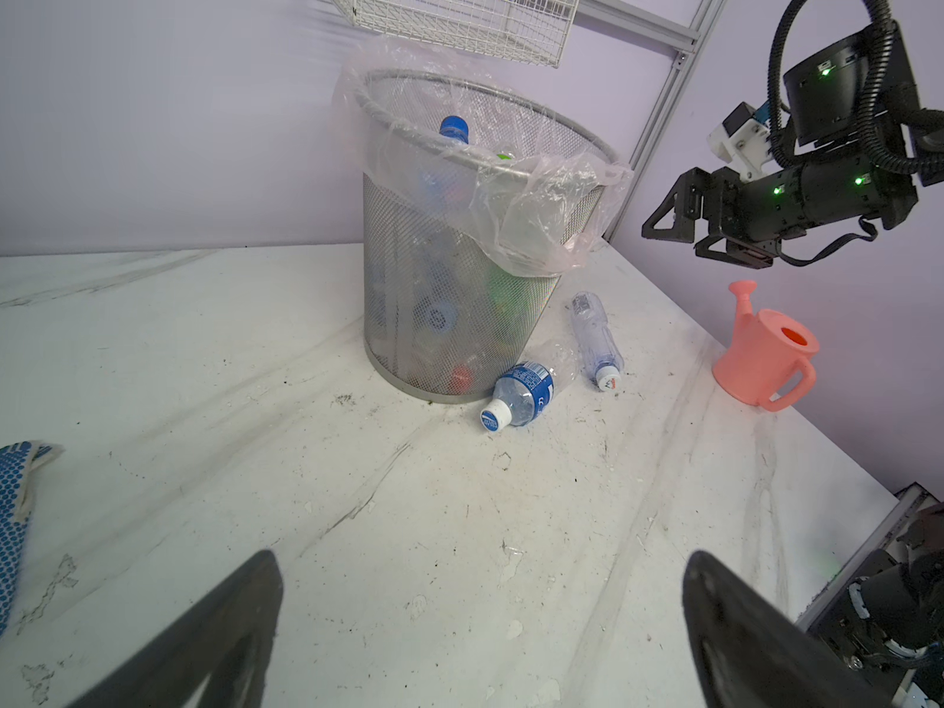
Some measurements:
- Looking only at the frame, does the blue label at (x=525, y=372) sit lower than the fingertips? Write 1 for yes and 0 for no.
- 0
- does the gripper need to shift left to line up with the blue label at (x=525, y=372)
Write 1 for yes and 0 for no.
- 0
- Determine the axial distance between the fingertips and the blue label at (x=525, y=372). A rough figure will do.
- 351 millimetres
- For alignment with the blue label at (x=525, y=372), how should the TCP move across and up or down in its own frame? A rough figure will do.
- 52 millimetres right and 150 millimetres down
